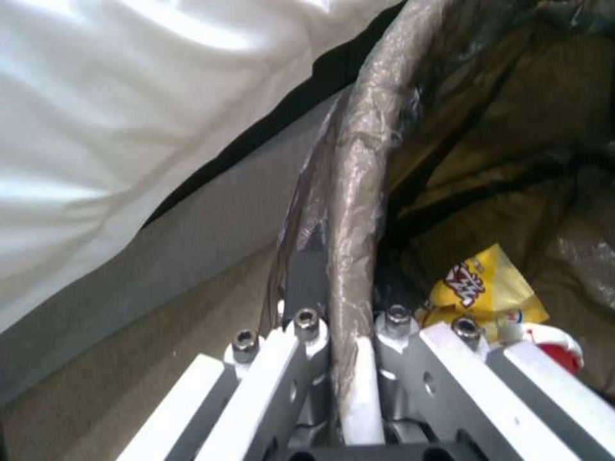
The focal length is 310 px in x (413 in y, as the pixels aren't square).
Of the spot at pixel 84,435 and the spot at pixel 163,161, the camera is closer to the spot at pixel 163,161.
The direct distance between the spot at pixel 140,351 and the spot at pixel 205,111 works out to thirty-seven centimetres.
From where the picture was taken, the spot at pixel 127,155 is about thirty centimetres away.
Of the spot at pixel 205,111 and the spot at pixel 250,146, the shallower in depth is the spot at pixel 205,111.
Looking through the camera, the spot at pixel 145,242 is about forty-nine centimetres away.
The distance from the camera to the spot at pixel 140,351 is fifty-three centimetres.
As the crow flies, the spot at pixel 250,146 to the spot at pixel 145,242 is twenty centimetres.
